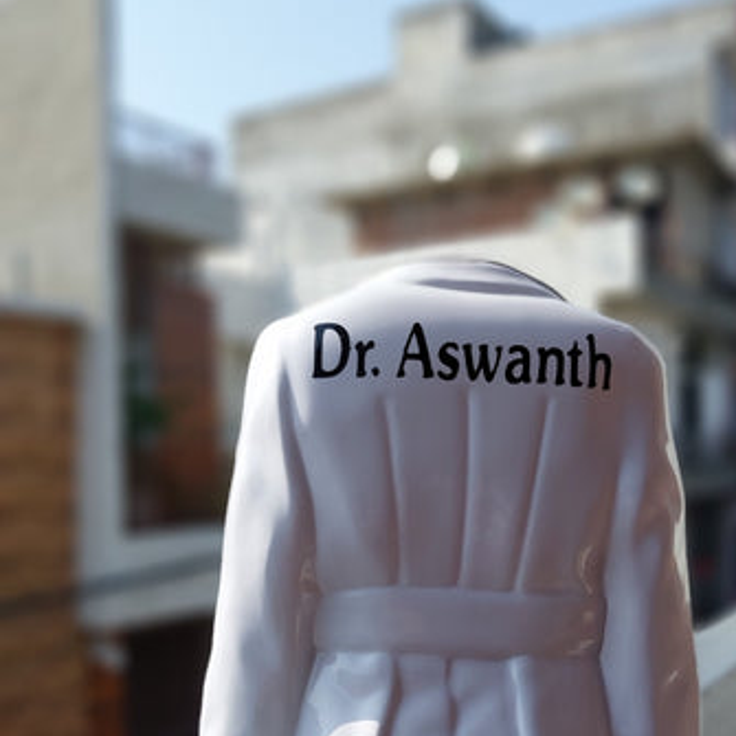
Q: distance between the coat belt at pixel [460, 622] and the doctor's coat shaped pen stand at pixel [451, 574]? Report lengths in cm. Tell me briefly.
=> ~0.8 cm
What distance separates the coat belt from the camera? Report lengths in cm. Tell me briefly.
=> Around 26.3 cm.
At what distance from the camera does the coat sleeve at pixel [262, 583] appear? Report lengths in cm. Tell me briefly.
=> Somewhere near 26.6 cm.
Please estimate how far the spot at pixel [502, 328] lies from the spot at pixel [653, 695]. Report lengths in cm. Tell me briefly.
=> About 6.9 cm.
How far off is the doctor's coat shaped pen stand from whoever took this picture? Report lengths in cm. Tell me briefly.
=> It's about 26.4 cm away.
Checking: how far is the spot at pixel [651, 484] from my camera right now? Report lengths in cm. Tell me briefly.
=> Roughly 27.4 cm from the viewpoint.
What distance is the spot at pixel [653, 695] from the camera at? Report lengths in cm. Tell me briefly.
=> Its depth is about 27.3 cm.
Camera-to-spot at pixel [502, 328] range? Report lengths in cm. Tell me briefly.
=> Looks like 26.1 cm.
